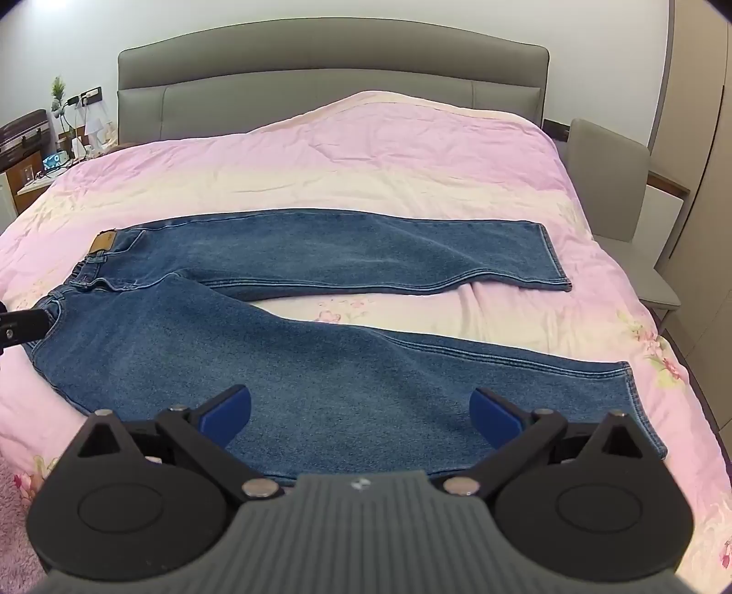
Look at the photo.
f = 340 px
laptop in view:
no
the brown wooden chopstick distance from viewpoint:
not in view
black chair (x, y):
no black chair visible
grey chair (x, y):
(613,183)
the spot at (282,292) observed depth:
47 cm
Euclidean the spot at (252,62)–the spot at (610,386):
152 cm
